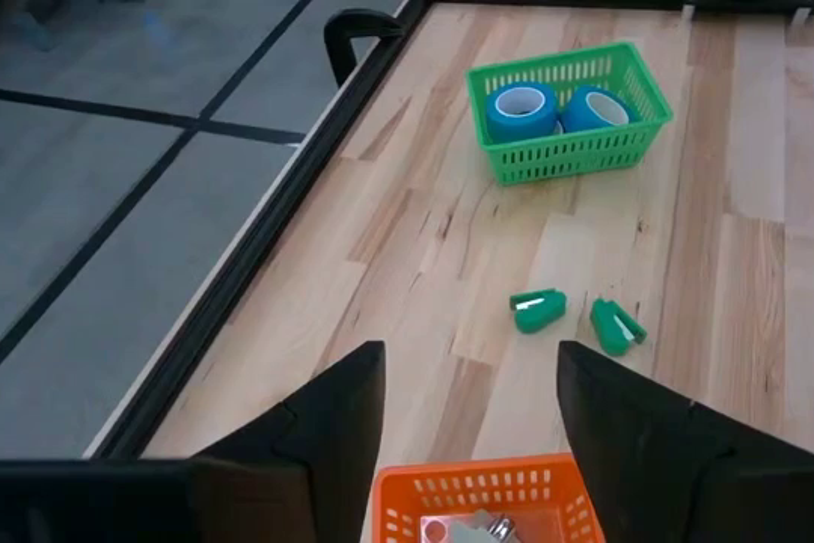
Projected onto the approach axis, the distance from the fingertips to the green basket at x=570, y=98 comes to 358mm.
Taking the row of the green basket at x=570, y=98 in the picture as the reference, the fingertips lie below it.
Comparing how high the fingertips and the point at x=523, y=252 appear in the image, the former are lower.
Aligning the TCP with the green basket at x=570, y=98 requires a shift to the right.
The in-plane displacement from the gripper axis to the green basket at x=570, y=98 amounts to 112mm to the right and 56mm up.
